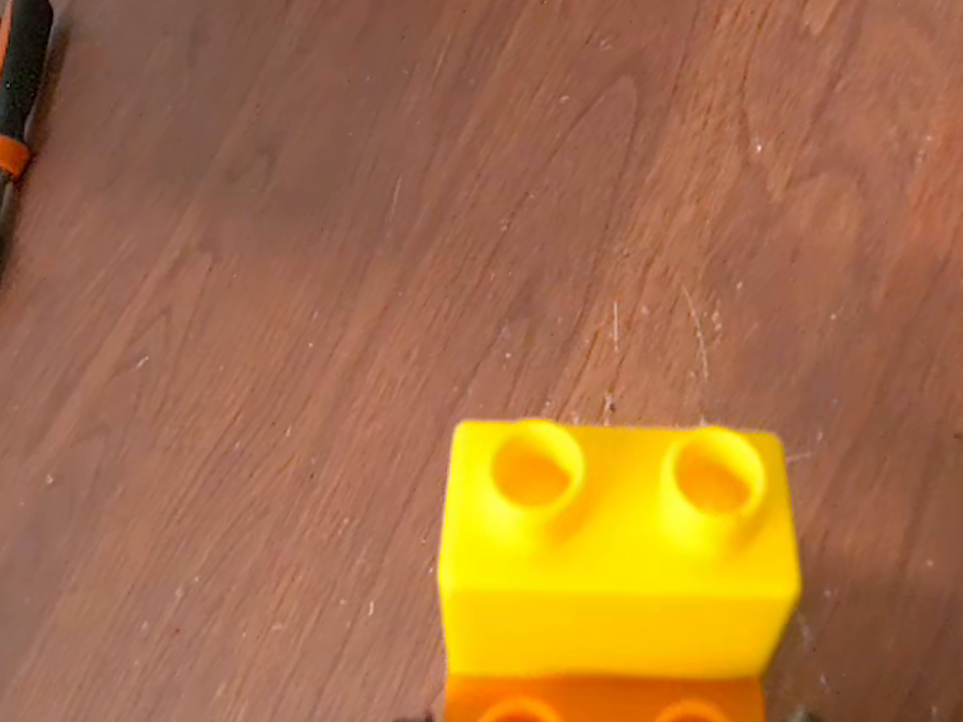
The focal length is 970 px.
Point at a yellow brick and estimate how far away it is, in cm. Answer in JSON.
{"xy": [617, 548], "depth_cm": 8.6}
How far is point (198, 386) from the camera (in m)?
0.266
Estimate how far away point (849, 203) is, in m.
0.178
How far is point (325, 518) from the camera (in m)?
0.216
